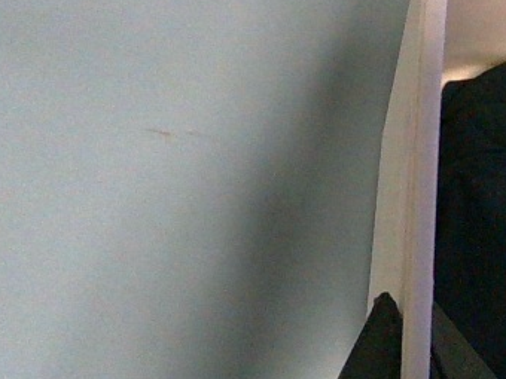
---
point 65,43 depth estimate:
38.5cm.
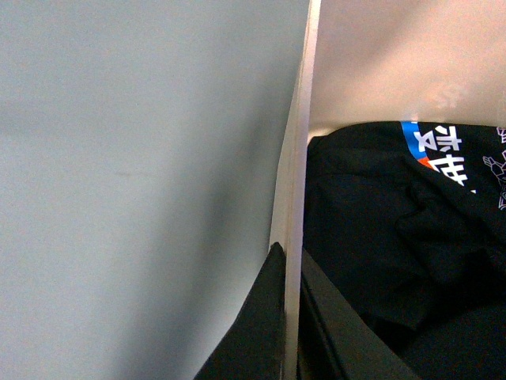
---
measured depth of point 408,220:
27.6cm.
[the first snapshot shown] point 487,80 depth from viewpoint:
27.0cm.
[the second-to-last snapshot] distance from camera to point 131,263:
33.3cm.
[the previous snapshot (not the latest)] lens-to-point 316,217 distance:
33.5cm.
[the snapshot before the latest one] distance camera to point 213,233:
33.9cm.
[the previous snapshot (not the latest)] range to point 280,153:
35.2cm.
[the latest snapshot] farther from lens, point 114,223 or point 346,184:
Point 114,223.
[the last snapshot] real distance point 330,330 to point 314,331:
0.5cm.
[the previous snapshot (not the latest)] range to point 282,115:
36.0cm.
